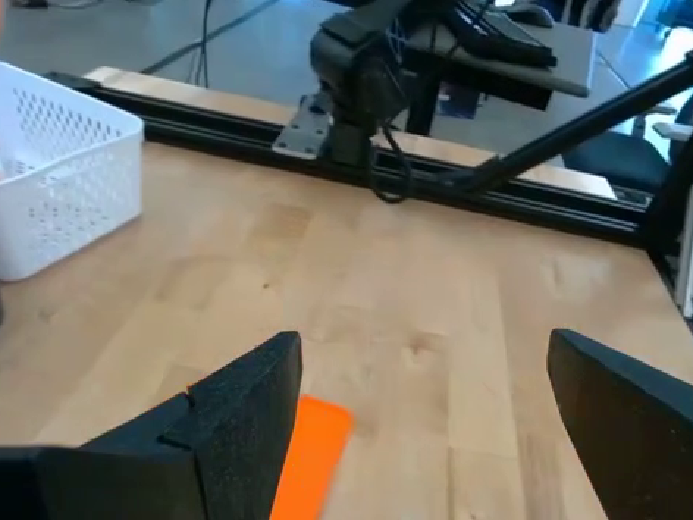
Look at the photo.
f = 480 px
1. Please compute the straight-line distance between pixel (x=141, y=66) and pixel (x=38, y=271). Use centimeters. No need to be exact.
~291cm
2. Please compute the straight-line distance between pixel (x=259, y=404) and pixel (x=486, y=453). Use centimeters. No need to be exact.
~26cm
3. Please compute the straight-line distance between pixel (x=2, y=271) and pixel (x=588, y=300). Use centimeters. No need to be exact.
~48cm
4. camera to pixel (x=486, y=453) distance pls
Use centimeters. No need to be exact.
It's about 30cm away.
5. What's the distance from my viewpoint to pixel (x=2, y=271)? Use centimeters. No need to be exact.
That's 34cm.
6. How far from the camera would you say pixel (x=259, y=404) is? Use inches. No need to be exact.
3in.
